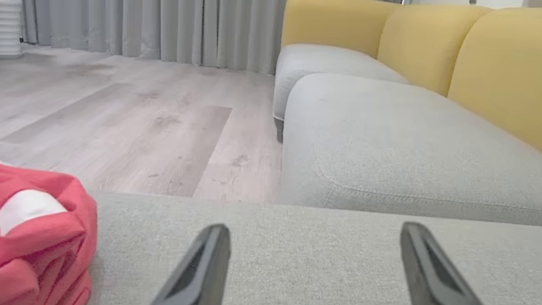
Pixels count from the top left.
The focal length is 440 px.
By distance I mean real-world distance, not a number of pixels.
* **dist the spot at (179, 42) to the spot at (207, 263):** 3.785 m.
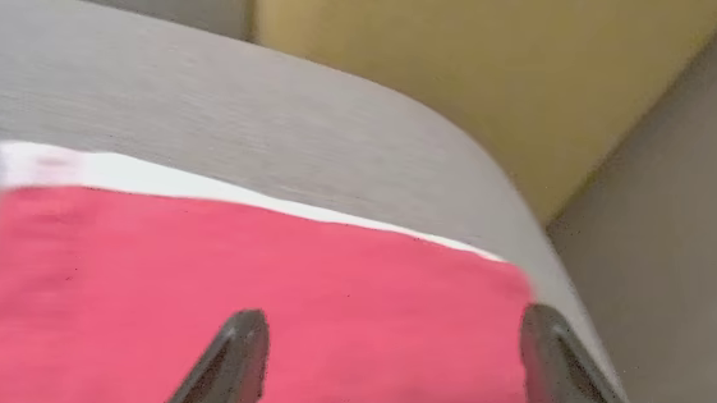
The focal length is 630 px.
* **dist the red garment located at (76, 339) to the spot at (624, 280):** 0.471 m.
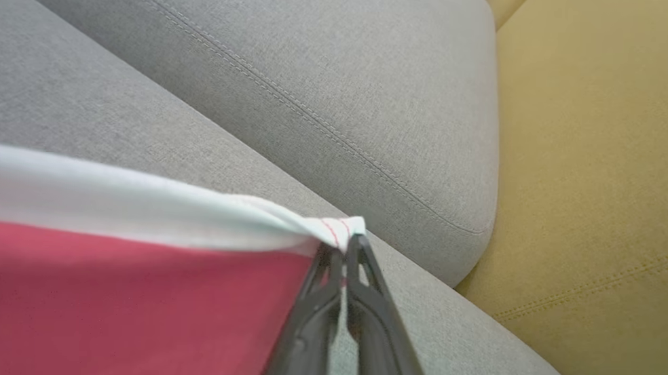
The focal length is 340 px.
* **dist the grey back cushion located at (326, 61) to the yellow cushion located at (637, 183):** 0.335 m.
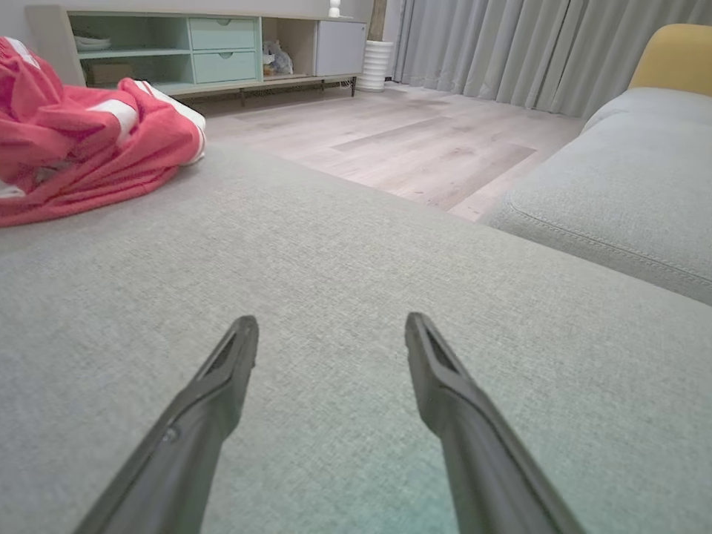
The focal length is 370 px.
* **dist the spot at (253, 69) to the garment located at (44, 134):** 2.188 m.
